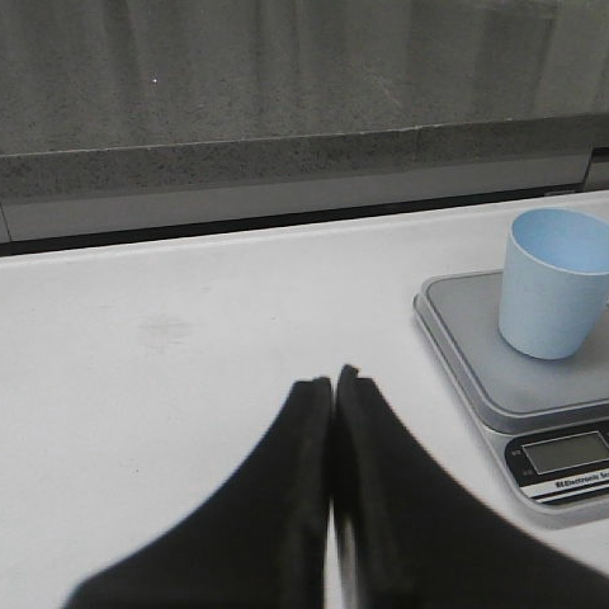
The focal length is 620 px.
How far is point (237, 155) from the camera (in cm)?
53.7
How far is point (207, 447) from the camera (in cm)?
39.6
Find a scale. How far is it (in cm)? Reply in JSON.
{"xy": [589, 428], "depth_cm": 40.0}
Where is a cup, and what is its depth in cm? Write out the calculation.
Pixel: (566, 301)
Endpoints: (517, 349), (585, 213)
Span in pixels = √((585 - 517)² + (349 - 213)²) = 152 px
Real span ≈ 10.1 cm
Distance = focal length × real span / span in pixels = 620 × 10.1 / 152 = 41.2 cm
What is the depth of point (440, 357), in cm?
45.3
